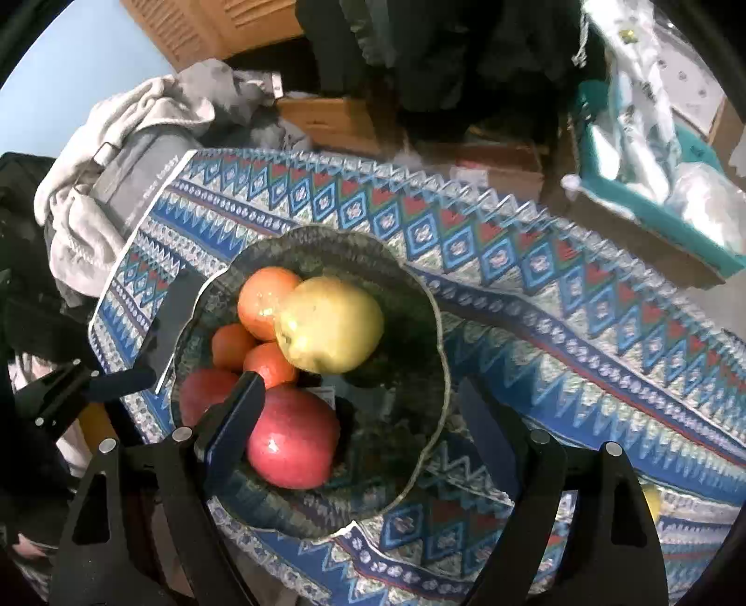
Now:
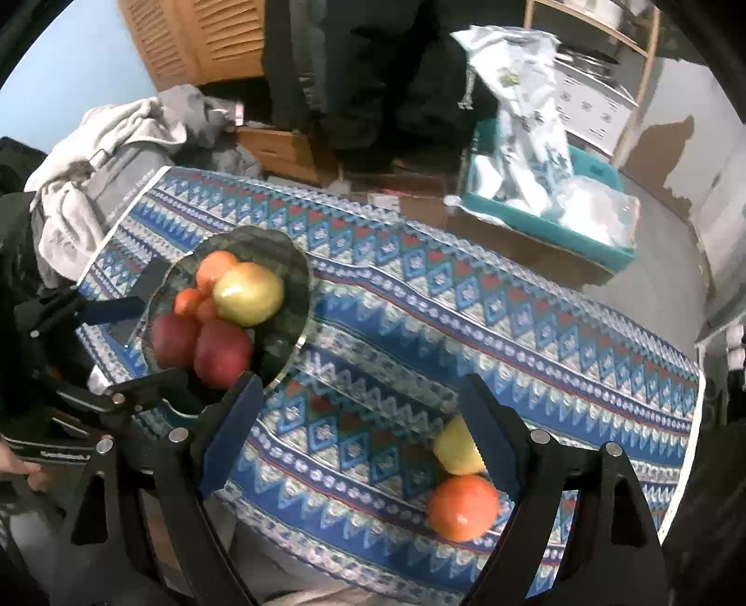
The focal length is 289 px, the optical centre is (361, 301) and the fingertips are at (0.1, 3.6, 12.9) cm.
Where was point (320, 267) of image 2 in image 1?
[432, 289]
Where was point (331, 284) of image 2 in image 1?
[454, 319]
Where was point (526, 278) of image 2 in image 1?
[683, 308]
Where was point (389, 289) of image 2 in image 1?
[545, 332]
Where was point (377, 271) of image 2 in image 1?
[528, 304]
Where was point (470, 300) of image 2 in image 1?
[630, 340]
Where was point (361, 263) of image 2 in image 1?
[498, 286]
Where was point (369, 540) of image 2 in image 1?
out of view
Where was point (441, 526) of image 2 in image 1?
out of view
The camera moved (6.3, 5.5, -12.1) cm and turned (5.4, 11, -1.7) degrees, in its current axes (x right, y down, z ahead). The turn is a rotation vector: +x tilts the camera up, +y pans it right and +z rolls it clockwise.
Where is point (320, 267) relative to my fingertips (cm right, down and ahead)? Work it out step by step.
In image 1: (432, 289)
Lens distortion: small
Corrected for the turn = (432, 289) rotated by (-5.4, -11, 1.7) degrees = (375, 318)
Parallax in x = 375 − 320 = 55 px
Pixels from centre = 375 − 361 = 14 px
Depth = (focal length × move right − pixels from centre × move ahead) ÷ parallax = (289 × 6.3 − 14 × (-12.1)) ÷ 55 = (1820.7 − (-169.4)) ÷ 55 = 1990.1 ÷ 55 = 36.2 cm
Right of the camera = (x − centre x) × depth ÷ focal length = (320 − 361) × 36.2 ÷ 289 = -5.1 cm
Down from the camera = (y − centre y) × depth ÷ focal length = (267 − 301) × 36.2 ÷ 289 = -4.3 cm
Offset = (right, down, depth) − fingertips = (-5.1, -4.3, 36.2) − (0.1, 3.6, 12.9) = (-5.2, -7.9, 23.3) cm
Between the fingers? no
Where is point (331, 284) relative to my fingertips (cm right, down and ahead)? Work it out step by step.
In image 1: (454, 319)
Lens distortion: small
Corrected for the turn = (454, 319) rotated by (-5.4, -11, 1.7) degrees = (395, 347)
Parallax in x = 395 − 331 = 64 px
Pixels from centre = 395 − 361 = 34 px
Depth = (focal length × move right − pixels from centre × move ahead) ÷ parallax = (289 × 6.3 − 34 × (-12.1)) ÷ 64 = (1820.7 − (-411.4)) ÷ 64 = 2232.1 ÷ 64 = 34.9 cm
Right of the camera = (x − centre x) × depth ÷ focal length = (331 − 361) × 34.9 ÷ 289 = -3.6 cm
Down from the camera = (y − centre y) × depth ÷ focal length = (284 − 301) × 34.9 ÷ 289 = -2.1 cm
Offset = (right, down, depth) − fingertips = (-3.6, -2.1, 34.9) − (0.1, 3.6, 12.9) = (-3.7, -5.7, 22.0) cm
Between the fingers? no
